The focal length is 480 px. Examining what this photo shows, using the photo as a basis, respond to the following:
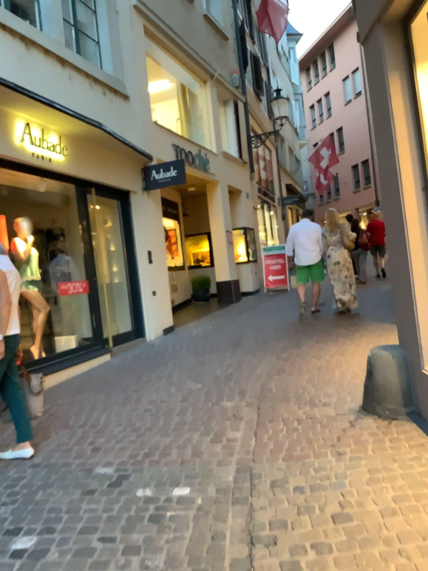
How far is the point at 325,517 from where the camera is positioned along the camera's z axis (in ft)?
7.46

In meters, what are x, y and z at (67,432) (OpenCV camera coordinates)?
(-1.14, 1.19, 3.73)

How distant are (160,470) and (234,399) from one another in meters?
1.35

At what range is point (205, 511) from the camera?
2461 mm

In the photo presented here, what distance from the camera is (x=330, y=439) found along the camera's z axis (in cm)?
312

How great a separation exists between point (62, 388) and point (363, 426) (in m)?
3.12

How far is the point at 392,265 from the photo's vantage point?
3.39 m

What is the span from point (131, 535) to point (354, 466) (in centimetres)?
128

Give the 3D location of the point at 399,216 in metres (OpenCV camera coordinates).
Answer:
(1.26, -0.42, 3.24)

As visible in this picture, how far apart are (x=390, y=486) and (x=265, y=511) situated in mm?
662

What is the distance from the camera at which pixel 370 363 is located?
11.4 ft

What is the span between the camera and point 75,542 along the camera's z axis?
7.43 feet

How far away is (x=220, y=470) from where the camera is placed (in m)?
2.89

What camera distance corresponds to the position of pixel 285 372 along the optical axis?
4828 millimetres

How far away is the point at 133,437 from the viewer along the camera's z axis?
3518 millimetres

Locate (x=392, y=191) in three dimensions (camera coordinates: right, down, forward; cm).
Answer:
(120, -58, 320)
